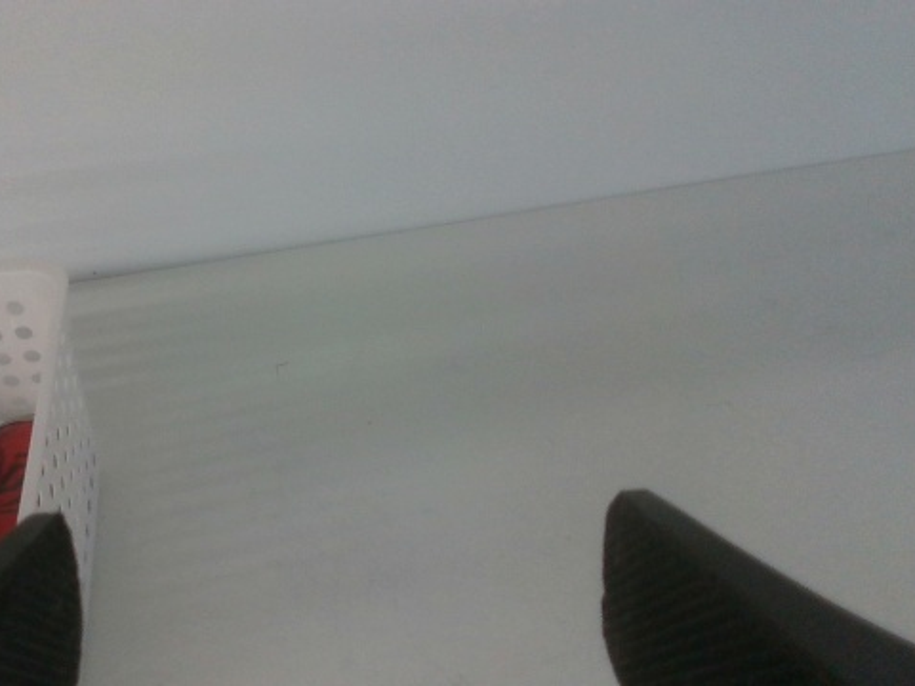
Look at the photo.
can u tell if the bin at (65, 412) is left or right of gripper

Left.

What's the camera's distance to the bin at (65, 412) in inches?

15.3 inches.

